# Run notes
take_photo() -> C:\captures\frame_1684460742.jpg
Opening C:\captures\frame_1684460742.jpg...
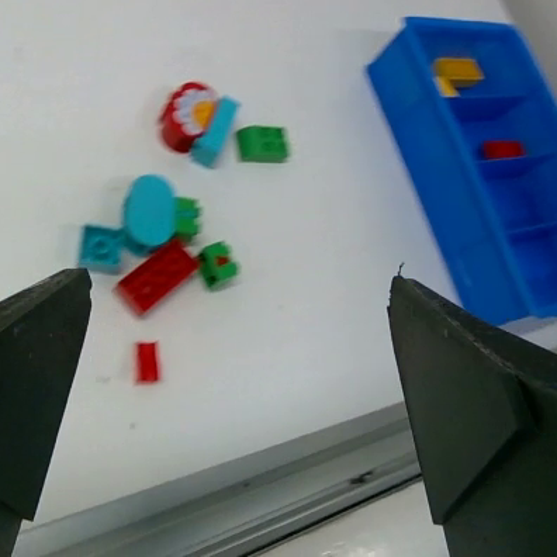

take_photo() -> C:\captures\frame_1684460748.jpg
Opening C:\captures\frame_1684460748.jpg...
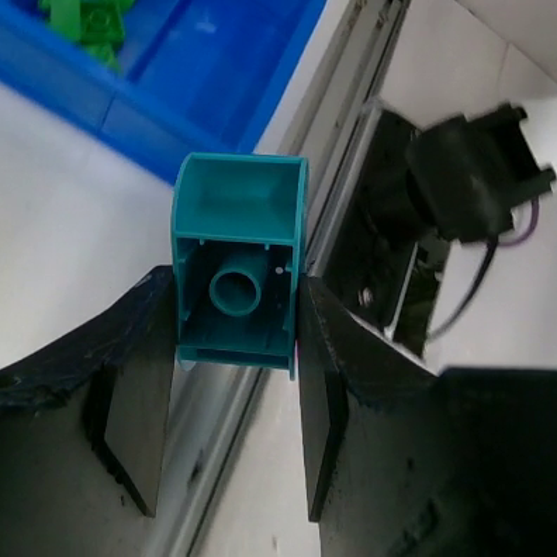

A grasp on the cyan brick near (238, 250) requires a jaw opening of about 3.2 cm.
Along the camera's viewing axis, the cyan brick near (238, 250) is 14.1 cm out.
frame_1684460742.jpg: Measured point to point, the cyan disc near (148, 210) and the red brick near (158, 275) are 5.2 cm apart.
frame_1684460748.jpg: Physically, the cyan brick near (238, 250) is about 5.4 cm in length.
